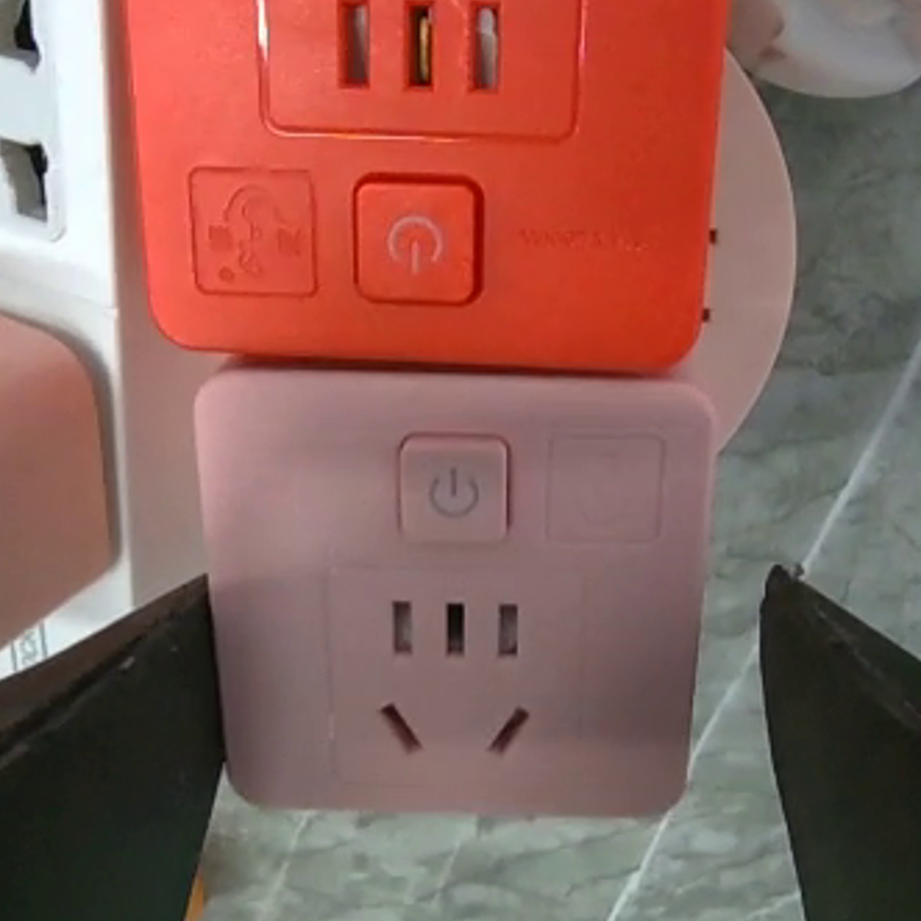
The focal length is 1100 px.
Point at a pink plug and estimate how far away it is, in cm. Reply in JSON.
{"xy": [463, 557], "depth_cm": 12.6}
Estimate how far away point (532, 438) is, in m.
0.121
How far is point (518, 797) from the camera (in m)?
0.138
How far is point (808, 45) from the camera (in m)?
0.171
